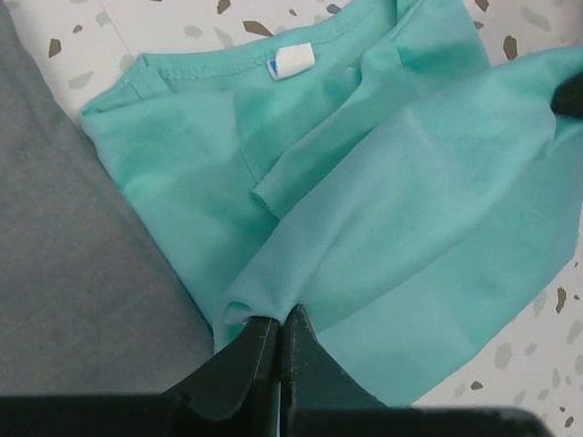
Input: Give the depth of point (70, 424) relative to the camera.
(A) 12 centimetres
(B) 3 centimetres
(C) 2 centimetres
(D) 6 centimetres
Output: (B)
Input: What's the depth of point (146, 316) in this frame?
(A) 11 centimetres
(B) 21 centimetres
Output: (B)
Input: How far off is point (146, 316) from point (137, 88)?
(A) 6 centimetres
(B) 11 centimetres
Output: (B)
